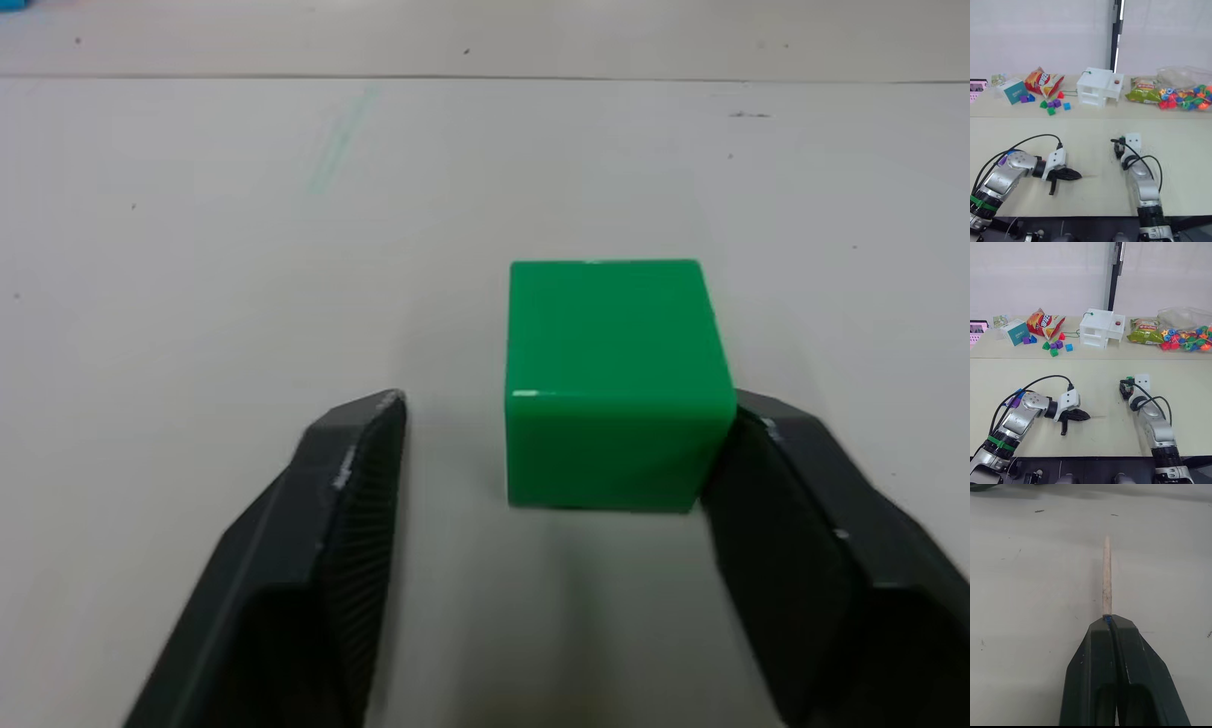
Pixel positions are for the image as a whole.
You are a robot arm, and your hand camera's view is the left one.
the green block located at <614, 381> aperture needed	3.0cm
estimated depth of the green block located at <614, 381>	7.9cm
